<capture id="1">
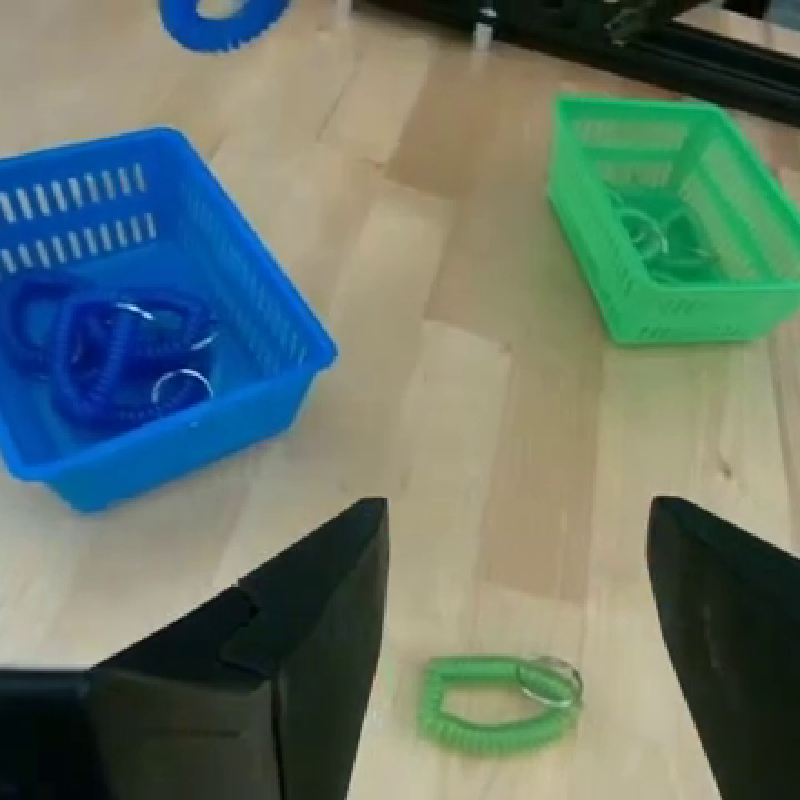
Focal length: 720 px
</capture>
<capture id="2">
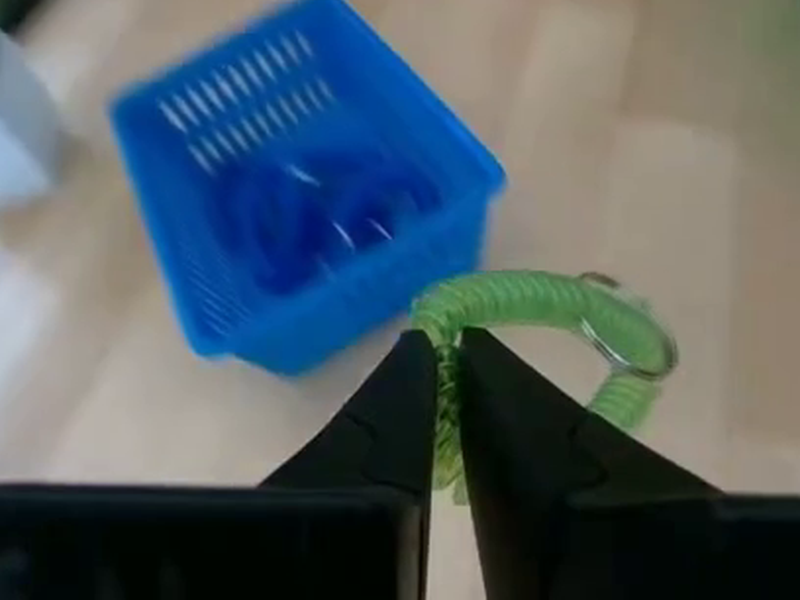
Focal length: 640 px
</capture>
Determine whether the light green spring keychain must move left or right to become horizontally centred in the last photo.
Left.
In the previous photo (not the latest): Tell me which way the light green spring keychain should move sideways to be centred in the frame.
Left.
